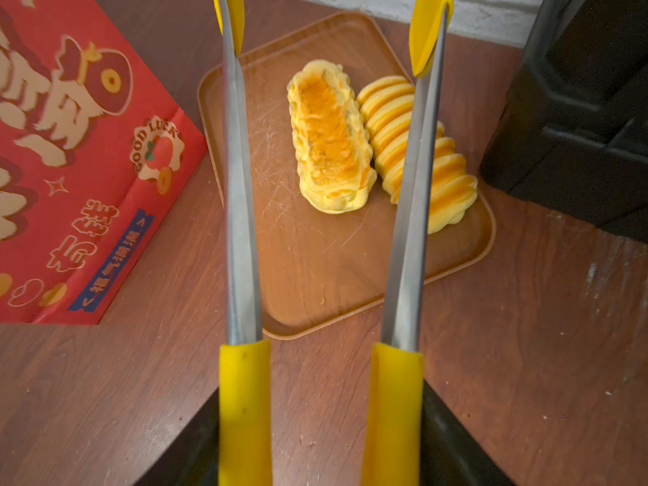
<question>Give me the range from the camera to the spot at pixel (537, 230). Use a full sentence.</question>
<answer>The spot at pixel (537, 230) is at a depth of 0.230 meters.</answer>
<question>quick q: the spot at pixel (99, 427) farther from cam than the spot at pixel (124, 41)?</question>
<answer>yes</answer>
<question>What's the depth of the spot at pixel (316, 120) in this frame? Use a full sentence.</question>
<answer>The camera is separated from the spot at pixel (316, 120) by 0.241 meters.</answer>
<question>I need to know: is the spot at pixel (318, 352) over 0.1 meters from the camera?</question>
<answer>yes</answer>
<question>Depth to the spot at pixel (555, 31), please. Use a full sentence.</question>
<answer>The z-distance from the camera to the spot at pixel (555, 31) is 0.147 meters.</answer>
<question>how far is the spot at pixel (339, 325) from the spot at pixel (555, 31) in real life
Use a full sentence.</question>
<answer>The distance of the spot at pixel (555, 31) from the spot at pixel (339, 325) is about 0.225 meters.</answer>
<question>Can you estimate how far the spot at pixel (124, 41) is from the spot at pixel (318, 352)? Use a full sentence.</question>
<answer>The 3D distance between the spot at pixel (318, 352) and the spot at pixel (124, 41) comes to 0.264 meters.</answer>
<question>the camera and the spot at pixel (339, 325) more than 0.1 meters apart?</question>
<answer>yes</answer>
